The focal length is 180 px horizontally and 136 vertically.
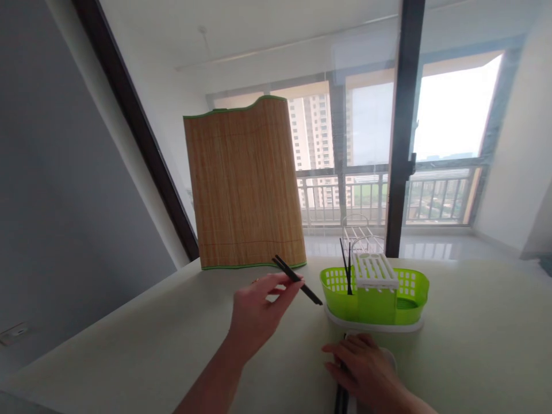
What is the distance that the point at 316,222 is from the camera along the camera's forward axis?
9.640ft

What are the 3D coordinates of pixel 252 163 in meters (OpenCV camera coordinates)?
(-0.084, -0.222, 0.724)

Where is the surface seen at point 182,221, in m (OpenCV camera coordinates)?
(-0.524, 0.114, 1.131)

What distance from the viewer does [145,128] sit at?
3.127 ft

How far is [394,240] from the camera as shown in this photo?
2.484 feet

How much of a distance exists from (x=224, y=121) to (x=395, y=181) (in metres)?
0.735

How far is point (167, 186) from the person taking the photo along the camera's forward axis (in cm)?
106.7

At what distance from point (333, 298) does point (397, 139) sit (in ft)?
2.320

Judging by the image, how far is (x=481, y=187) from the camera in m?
1.786

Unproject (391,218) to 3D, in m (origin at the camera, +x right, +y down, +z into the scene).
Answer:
(0.501, 0.064, 0.717)

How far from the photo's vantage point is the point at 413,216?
2.403 meters

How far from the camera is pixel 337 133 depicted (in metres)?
1.732

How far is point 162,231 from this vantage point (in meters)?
1.119

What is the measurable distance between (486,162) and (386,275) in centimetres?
74.5

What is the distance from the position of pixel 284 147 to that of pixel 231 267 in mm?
682

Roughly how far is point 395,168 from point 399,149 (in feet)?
0.277

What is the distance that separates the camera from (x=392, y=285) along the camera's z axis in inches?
11.77

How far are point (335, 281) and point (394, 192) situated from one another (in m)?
0.502
